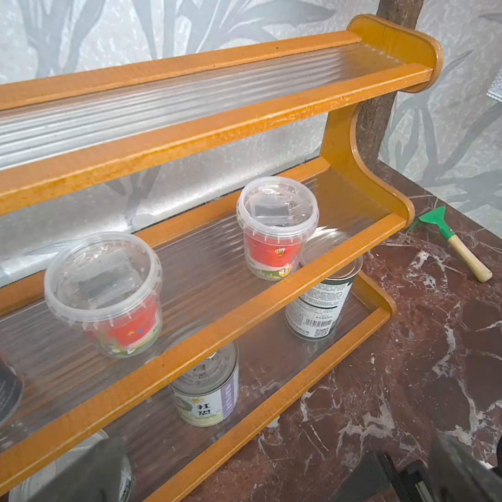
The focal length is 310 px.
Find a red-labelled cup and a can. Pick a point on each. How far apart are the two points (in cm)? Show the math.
Red-labelled cup: at (276, 204), depth ≈ 27.1 cm
Can: at (313, 312), depth ≈ 37.2 cm
Offset across the image ≈ 10.8 cm
Depth offset = 37.2 − 27.1 = 10.1 cm
Straight-line distance = √(offset across the image² + depth offset²) = √(10.8² + 10.1²) = 14.8 cm
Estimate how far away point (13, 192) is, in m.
0.131
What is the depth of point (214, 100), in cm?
21.1
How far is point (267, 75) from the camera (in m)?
0.243
